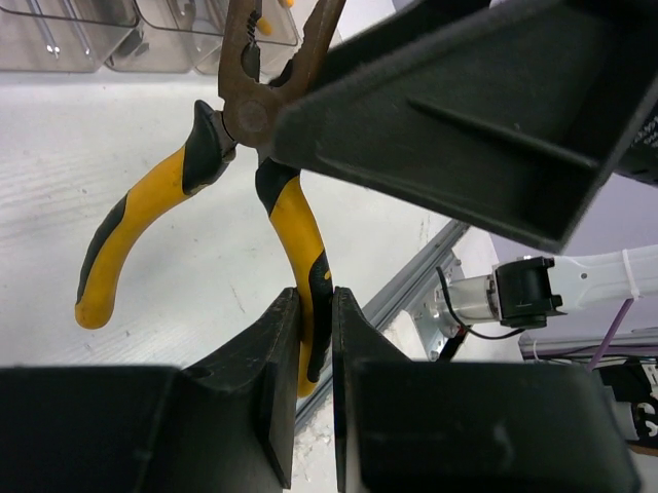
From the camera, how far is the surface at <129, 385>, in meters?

Roughly 0.034 meters.

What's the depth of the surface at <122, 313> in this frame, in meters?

Roughly 0.250 meters.

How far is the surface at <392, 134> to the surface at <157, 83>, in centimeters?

Roughly 27.6 centimeters.

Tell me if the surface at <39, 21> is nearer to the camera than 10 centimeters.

Nope.

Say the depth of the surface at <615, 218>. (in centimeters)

Roughly 69.0 centimeters.

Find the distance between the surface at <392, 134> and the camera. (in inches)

Roughly 3.8 inches.

